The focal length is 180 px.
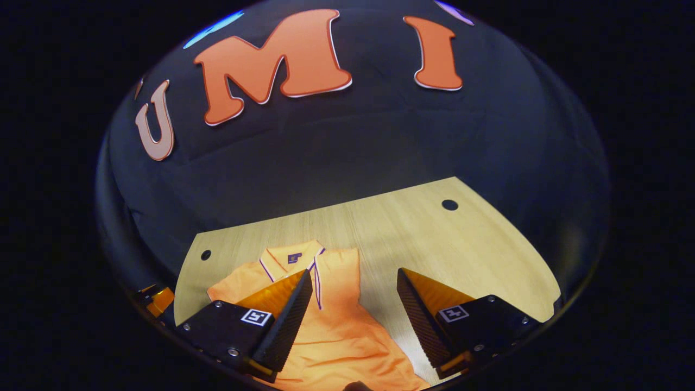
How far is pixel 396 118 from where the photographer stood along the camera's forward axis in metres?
0.376

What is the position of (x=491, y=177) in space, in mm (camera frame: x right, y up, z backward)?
(583, 102, -530)

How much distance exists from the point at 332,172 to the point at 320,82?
0.267 m

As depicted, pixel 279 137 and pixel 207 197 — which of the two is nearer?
pixel 279 137

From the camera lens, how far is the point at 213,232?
1.683 feet

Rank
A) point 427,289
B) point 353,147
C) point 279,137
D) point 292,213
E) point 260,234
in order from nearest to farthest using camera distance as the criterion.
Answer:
point 427,289 → point 279,137 → point 353,147 → point 260,234 → point 292,213

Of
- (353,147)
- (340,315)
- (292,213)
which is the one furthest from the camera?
(292,213)

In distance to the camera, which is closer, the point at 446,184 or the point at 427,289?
the point at 427,289

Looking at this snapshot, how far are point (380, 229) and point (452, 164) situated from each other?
1.198 ft

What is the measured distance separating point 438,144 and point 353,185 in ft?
0.985

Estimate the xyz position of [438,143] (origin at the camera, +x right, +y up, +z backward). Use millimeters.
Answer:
(266, 191, -444)

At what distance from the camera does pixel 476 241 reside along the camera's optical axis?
34.2cm

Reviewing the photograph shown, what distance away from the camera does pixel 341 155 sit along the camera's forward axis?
43.4 centimetres

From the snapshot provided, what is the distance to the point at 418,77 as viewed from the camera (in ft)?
0.960

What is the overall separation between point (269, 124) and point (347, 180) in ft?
0.902

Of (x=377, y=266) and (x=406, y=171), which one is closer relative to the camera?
(x=377, y=266)

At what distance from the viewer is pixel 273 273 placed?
347 millimetres

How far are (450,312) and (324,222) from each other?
0.457 metres

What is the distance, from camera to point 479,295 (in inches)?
8.82

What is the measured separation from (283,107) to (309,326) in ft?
1.668

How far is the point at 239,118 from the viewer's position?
30.3cm

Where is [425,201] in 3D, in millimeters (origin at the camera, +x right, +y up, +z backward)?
(241, -5, -509)

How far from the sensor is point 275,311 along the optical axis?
0.075 m
